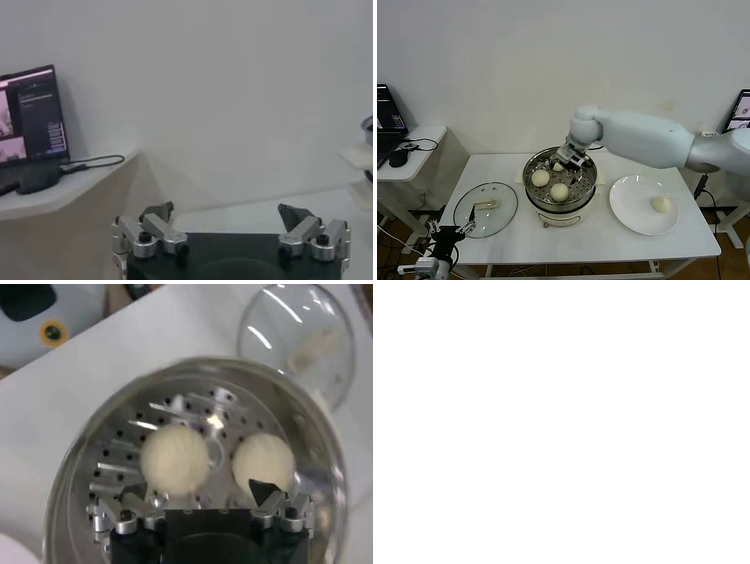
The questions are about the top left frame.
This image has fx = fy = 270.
Of pixel 220,221 and pixel 133,129, the more distant from the viewpoint is pixel 133,129.
Of pixel 214,26 and the laptop at 9,120, the more distant from the viewpoint is the laptop at 9,120.
Going straight from pixel 220,221 to the laptop at 9,120 covers 608mm.
Measured point to point, pixel 194,145 and pixel 214,26 are 293mm apart.
The actual distance between pixel 170,48 and pixel 133,129 is close to 224mm.
